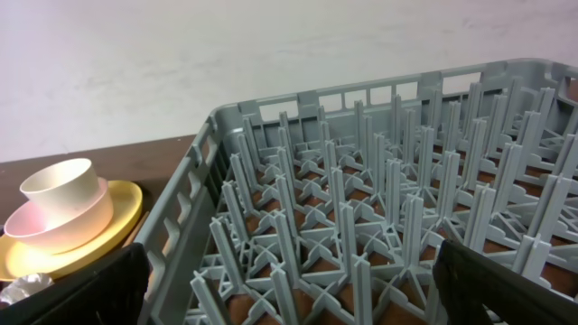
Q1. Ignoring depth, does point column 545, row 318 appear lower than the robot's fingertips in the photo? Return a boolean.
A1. true

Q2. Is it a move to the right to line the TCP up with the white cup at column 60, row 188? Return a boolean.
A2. false

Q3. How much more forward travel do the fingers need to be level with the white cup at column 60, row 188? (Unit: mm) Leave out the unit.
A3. 218

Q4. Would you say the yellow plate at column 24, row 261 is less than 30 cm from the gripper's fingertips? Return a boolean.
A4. false

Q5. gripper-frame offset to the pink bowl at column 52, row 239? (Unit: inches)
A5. left by 10.9, down by 6.1, forward by 7.9

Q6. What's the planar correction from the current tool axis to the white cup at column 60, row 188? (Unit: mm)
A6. left by 262, down by 96

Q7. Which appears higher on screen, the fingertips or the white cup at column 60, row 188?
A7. the white cup at column 60, row 188

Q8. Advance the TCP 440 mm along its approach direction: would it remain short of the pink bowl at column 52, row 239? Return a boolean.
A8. false

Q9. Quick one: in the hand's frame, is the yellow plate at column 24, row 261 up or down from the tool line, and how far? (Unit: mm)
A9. down by 193

